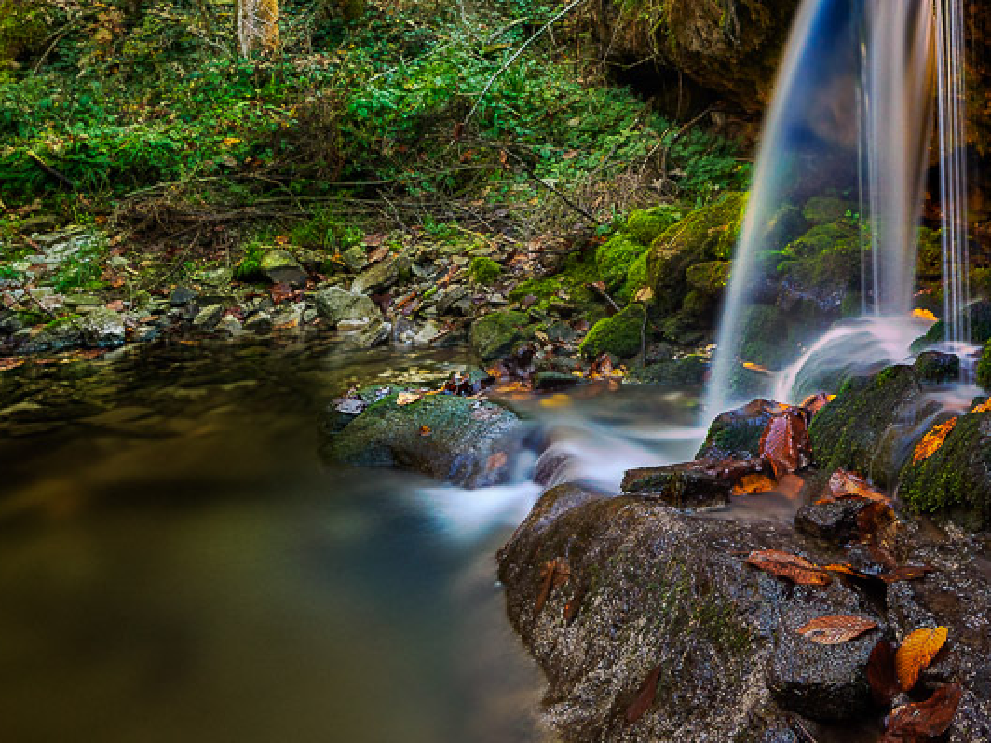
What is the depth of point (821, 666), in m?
2.188
